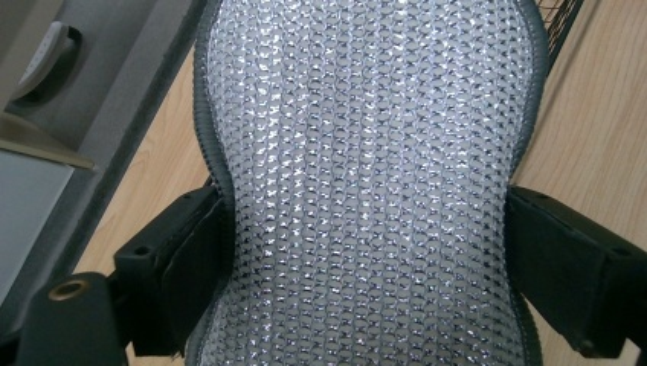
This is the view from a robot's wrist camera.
- Is the surface at (183, 115) or is the surface at (309, 269) the farther one from the camera?
[A] the surface at (183, 115) [B] the surface at (309, 269)
- A
- Need depth of the surface at (11, 249) from the camera.
[A] 413.7 cm [B] 116.4 cm [C] 219.4 cm
- B
- The surface at (572, 202) vs the surface at (415, 138), which is nearer the lens?
[A] the surface at (415, 138) [B] the surface at (572, 202)
- A
- From where the camera is, is the surface at (476, 269) the more distant one compared to the surface at (118, 209)?
[A] Yes [B] No
- B
- Checking: how far is the surface at (415, 138) from the surface at (118, 209)?
[A] 39.9 cm [B] 19.0 cm [C] 9.1 cm
- A
